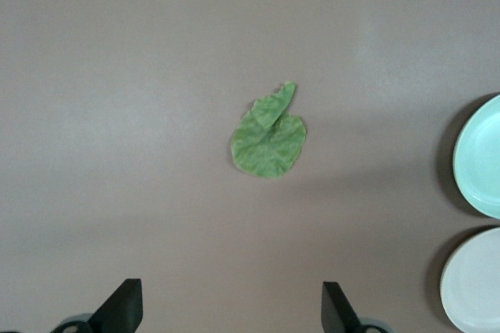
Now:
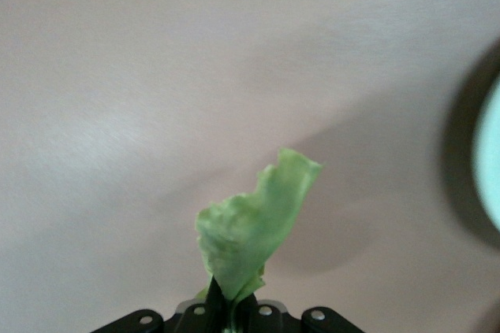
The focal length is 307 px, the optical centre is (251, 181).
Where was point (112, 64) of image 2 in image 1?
[297, 68]
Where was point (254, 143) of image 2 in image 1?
[351, 122]
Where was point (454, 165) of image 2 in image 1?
[443, 157]
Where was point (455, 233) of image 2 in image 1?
[437, 193]
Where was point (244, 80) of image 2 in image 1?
[356, 91]
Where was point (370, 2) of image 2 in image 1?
[420, 71]
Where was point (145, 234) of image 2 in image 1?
[283, 156]
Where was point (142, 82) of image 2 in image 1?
[309, 80]
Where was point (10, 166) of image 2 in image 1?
[229, 103]
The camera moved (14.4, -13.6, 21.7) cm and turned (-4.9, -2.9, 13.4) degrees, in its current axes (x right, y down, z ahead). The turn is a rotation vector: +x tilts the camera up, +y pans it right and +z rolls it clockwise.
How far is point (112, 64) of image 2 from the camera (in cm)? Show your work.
In image 1: (297, 68)
Lens distortion: small
Corrected for the turn = (297, 68) rotated by (4.9, 2.9, -13.4) degrees = (283, 27)
Parallax in x = 283 - 112 = 171 px
Pixels from centre = 283 - 251 = 32 px
Depth = (focal length · move right - pixels from centre · move ahead) / parallax = (307 · 14.4 - 32 · 21.7) / 171 = (4420.8 - 694.4) / 171 = 3726.4 / 171 = 21.8 cm
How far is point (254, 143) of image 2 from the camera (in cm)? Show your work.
In image 1: (351, 122)
Lens distortion: small
Corrected for the turn = (351, 122) rotated by (4.9, 2.9, -13.4) degrees = (351, 69)
Parallax in x = 351 - 254 = 97 px
Pixels from centre = 351 - 251 = 100 px
Depth = (focal length · move right - pixels from centre · move ahead) / parallax = (307 · 14.4 - 100 · 21.7) / 97 = (4420.8 - 2170) / 97 = 2250.8 / 97 = 23.2 cm
